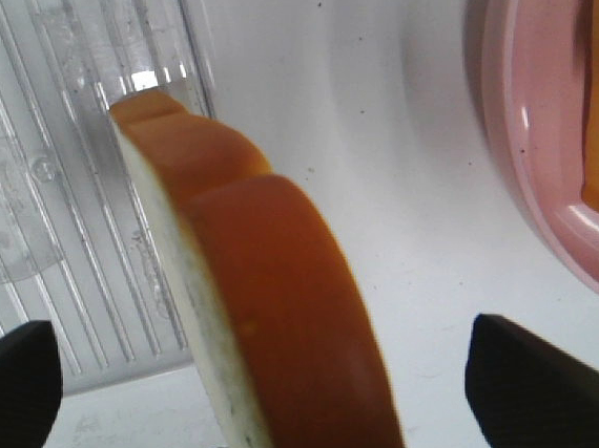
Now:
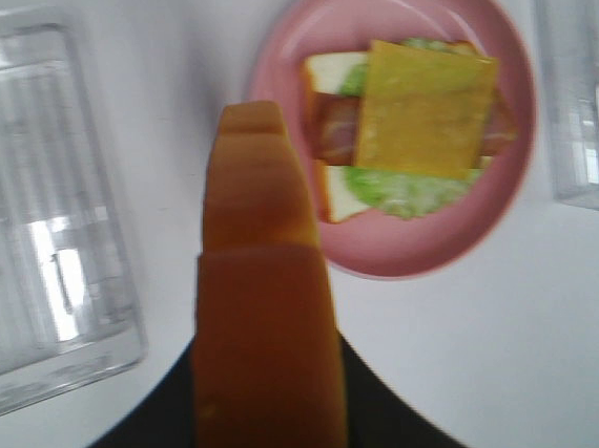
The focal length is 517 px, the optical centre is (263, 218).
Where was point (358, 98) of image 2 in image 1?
out of view
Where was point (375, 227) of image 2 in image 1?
out of view
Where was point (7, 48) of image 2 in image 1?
out of view
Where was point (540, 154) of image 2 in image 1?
out of view
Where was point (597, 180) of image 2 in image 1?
out of view
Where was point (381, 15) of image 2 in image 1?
out of view
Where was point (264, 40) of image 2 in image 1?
out of view
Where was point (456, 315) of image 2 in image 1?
out of view
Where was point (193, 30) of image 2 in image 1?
out of view
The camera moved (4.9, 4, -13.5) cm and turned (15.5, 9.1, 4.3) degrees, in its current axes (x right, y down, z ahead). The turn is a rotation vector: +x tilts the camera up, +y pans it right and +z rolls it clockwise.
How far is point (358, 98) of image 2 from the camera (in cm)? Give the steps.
Same point in image 1: out of view, so can't triangulate
Depth ≈ 32.8 cm
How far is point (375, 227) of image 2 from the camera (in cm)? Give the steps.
Same point in image 1: out of view, so can't triangulate
Depth ≈ 36.3 cm
